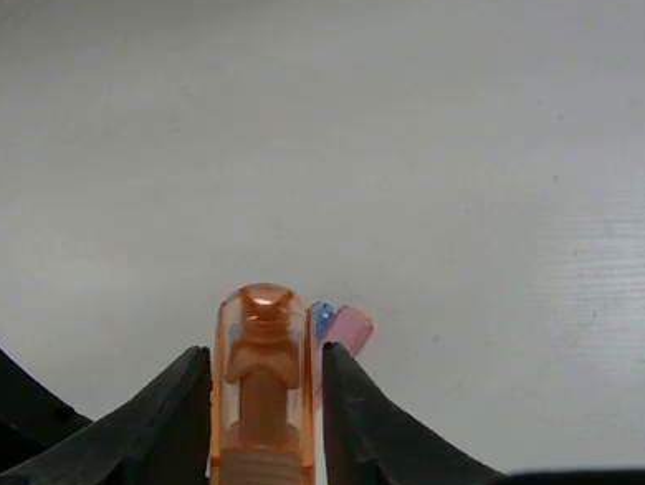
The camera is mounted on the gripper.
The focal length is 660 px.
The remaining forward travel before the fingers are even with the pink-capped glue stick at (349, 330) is 174mm.
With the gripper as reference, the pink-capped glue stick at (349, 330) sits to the right.
